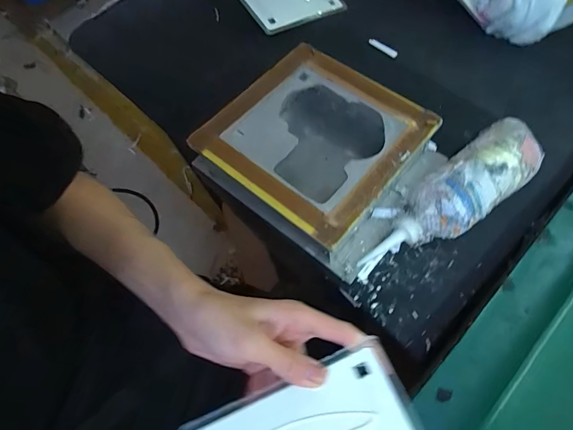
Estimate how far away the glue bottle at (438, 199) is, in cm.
39.1
